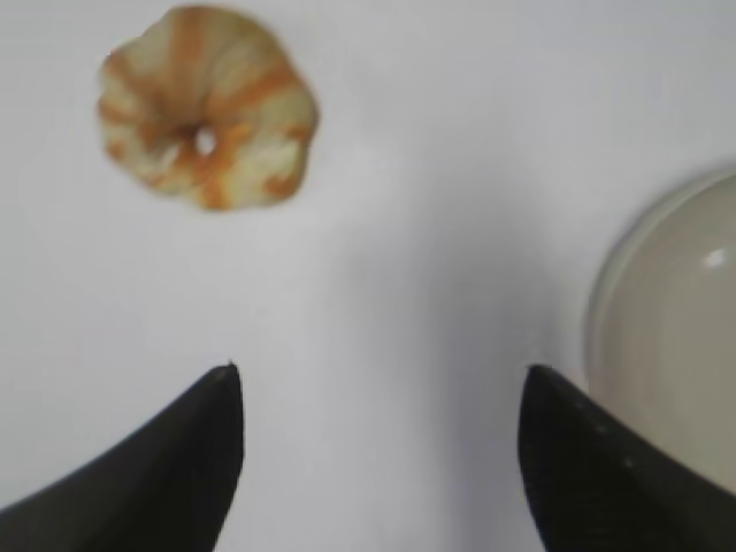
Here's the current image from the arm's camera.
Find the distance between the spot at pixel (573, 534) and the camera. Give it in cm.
9.3 centimetres
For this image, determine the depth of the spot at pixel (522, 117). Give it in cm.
26.8 centimetres
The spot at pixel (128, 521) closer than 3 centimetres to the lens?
No
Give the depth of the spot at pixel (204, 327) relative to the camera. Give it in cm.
28.2 centimetres
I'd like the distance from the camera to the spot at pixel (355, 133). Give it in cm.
26.6 centimetres
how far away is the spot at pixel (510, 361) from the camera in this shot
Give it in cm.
28.4 centimetres
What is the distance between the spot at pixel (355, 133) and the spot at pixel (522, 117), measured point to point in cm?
7.9 centimetres
